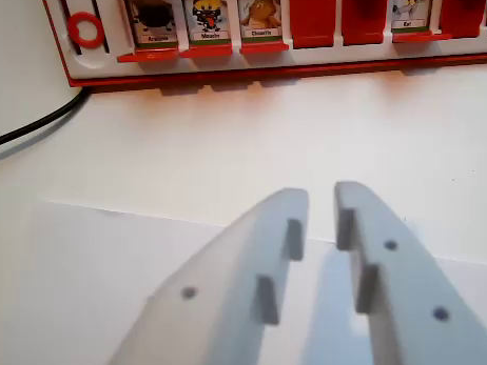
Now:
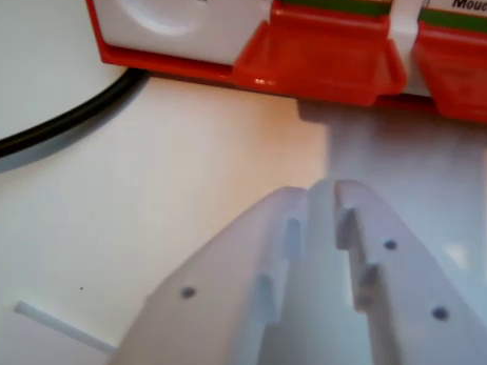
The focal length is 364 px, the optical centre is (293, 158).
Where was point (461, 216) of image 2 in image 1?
[237, 118]
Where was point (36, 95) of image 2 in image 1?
[38, 112]
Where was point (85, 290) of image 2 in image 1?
[75, 188]
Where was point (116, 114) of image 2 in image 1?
[78, 112]
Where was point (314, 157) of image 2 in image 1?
[172, 109]
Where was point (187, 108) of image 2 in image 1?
[110, 103]
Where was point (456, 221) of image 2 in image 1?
[236, 120]
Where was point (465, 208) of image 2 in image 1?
[239, 114]
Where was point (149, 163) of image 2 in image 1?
[96, 128]
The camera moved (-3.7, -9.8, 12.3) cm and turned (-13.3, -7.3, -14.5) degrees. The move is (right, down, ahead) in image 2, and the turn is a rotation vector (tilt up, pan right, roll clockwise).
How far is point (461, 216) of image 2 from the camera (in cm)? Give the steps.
In image 1: (237, 118)
Lens distortion: small
Without the rotation = (237, 118) rotated by (13.3, 7.3, 14.5) degrees = (305, 23)
Shift in y = 23 - 216 = -193 px
Pixels from centre = 23 - 158 = -135 px
Depth = (focal length * move down - pixels from centre * move ahead) / shift = (364 * (-9.8) - (-135) * 12.3) / (-193) = (-3567.2 - (-1660.5)) / (-193) = -1906.7 / (-193) = 9.9 cm
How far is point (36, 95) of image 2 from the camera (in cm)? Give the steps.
In image 1: (38, 112)
Lens distortion: small
Without the rotation = (38, 112) rotated by (13.3, 7.3, 14.5) degrees = (115, -29)
Shift in y = -29 - 95 = -124 px
Pixels from centre = -29 - 158 = -187 px
Depth = (focal length * move down - pixels from centre * move ahead) / shift = (364 * (-9.8) - (-187) * 12.3) / (-124) = (-3567.2 - (-2300.1)) / (-124) = -1267.1 / (-124) = 10.2 cm
